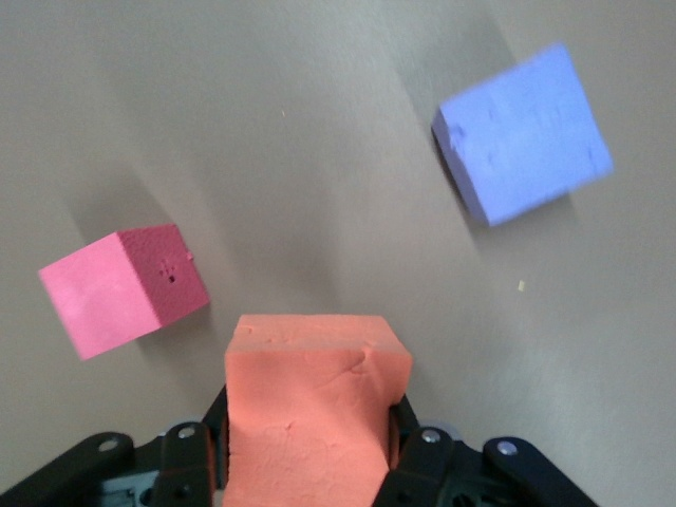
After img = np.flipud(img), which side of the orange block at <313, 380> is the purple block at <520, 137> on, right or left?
Right.
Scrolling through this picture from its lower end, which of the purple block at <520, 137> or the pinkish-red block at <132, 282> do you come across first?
The pinkish-red block.
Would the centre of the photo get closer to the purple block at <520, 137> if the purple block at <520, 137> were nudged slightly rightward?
No.
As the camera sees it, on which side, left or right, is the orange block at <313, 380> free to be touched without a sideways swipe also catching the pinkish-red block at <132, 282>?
Right.
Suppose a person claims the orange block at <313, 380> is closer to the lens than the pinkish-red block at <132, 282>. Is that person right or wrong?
Right.
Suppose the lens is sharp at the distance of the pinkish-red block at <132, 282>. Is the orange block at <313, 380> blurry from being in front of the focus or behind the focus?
In front of the focus.
